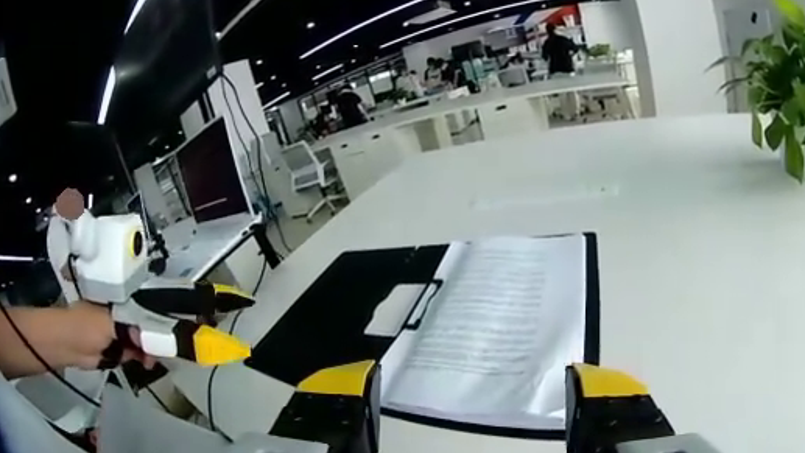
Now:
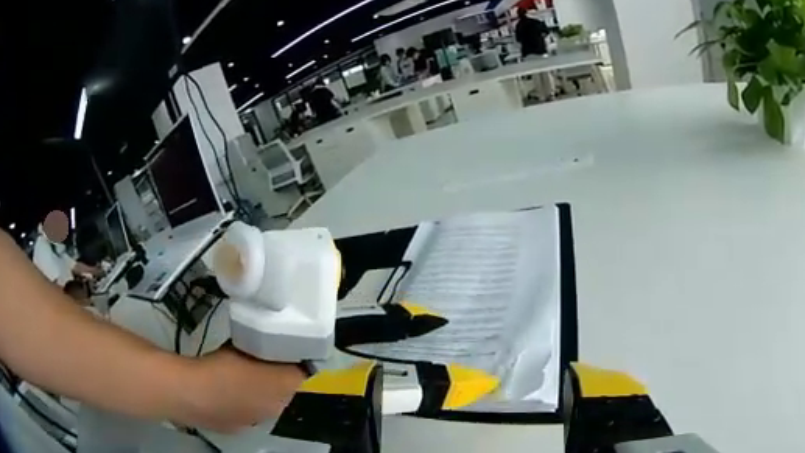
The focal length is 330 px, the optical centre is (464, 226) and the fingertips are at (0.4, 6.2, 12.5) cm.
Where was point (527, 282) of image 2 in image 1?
[553, 307]
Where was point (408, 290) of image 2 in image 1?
[440, 308]
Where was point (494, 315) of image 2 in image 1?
[523, 337]
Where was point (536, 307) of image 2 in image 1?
[561, 330]
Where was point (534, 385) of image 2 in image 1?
[558, 403]
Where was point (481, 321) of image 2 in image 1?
[511, 342]
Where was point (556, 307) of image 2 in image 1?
[580, 331]
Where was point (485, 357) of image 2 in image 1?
[513, 376]
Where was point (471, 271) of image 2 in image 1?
[501, 294]
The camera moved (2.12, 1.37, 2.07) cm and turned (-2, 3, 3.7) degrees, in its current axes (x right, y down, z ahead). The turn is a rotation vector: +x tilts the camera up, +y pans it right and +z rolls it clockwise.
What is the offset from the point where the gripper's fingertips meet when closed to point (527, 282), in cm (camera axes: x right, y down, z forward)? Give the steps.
In image 1: (553, 307)
Lens distortion: too large to triangulate
Estimated depth ≈ 33.2 cm
Right of the camera = (x - centre x) * depth / focal length = (527 - 464) * 33.2 / 330 = 6.3 cm
Down from the camera = (y - centre y) * depth / focal length = (282 - 226) * 33.2 / 330 = 5.6 cm
Offset = (right, down, depth) - fingertips = (6.3, 5.6, 33.2) - (0.4, 6.2, 12.5) = (5.9, -0.6, 20.7) cm
Would the fingertips close on that exact spot? no
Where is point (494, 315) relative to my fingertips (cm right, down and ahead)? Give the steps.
In image 1: (523, 337)
Lens distortion: too large to triangulate
Estimated depth ≈ 30.5 cm
Right of the camera ≈ 2.8 cm
Down from the camera ≈ 8.4 cm
Offset = (right, down, depth) - fingertips = (2.8, 8.4, 30.5) - (0.4, 6.2, 12.5) = (2.4, 2.2, 18.0) cm
Would the fingertips close on that exact spot? no
